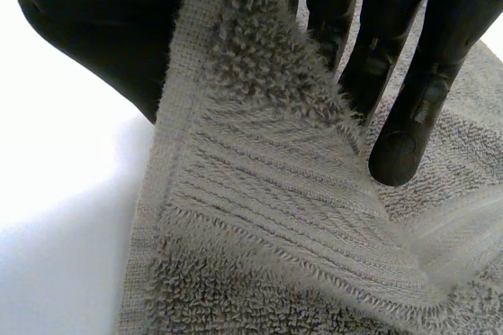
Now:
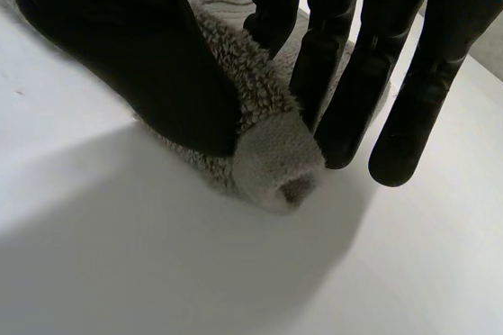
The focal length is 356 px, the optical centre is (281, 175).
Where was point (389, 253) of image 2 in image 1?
out of view
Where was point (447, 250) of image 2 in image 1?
out of view
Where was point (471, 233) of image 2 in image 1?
out of view
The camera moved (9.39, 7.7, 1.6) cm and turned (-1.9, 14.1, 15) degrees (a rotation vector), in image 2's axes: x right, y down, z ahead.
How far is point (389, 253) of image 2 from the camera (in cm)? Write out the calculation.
Same point in image 1: out of view, so can't triangulate
Depth: about 16.8 cm
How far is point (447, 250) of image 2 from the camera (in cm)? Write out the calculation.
Same point in image 1: out of view, so can't triangulate
Depth: about 18.9 cm
